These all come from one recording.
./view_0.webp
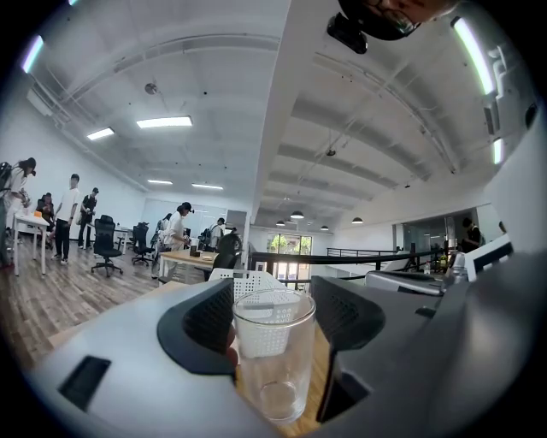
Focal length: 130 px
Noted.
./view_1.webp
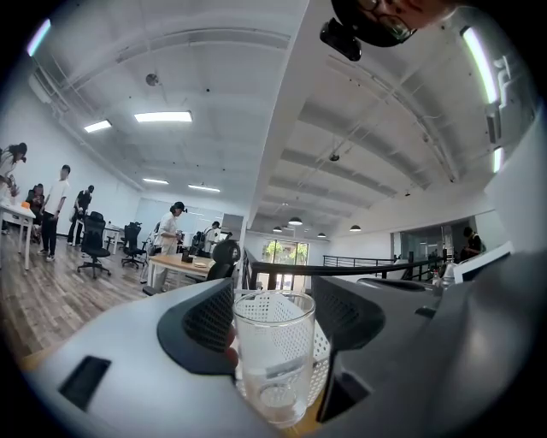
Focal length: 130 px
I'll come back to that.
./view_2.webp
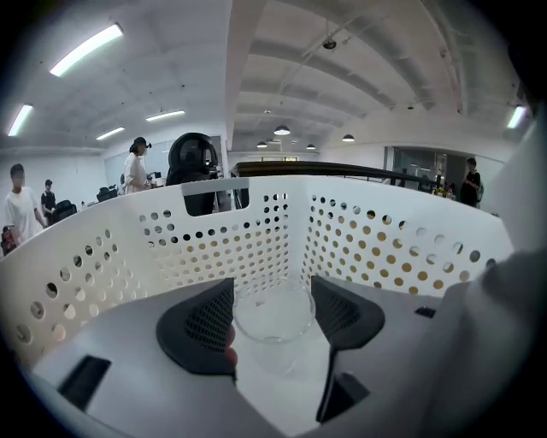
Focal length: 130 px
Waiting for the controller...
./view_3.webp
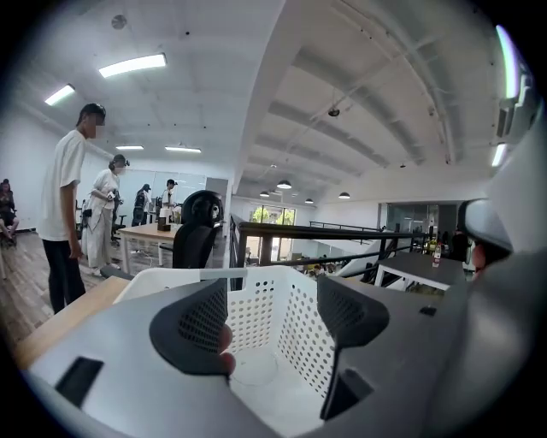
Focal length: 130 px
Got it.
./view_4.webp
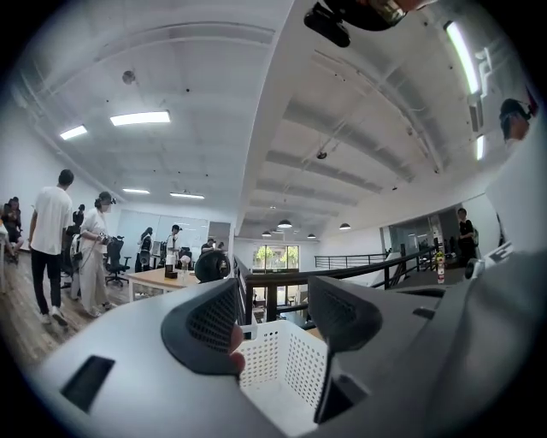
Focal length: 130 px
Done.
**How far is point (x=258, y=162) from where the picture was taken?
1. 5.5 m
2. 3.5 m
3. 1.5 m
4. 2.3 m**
3

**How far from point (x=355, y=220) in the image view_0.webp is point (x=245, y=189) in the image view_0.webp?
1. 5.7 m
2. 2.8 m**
1

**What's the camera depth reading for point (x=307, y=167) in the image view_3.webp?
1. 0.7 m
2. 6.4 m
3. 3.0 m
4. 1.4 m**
2

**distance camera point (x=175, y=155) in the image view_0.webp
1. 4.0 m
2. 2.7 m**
1

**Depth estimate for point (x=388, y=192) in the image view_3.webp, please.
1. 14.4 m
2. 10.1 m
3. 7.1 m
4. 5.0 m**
4

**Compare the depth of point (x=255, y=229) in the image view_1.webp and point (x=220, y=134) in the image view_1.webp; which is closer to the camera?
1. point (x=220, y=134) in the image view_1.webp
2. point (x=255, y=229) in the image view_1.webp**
1

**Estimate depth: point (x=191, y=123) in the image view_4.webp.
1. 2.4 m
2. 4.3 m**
1

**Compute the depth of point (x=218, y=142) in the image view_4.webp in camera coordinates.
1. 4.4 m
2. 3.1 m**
2

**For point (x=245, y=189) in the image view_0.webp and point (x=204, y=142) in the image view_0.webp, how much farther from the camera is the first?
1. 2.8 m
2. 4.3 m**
1

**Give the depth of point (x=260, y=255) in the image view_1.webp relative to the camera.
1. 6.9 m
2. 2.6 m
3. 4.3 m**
1

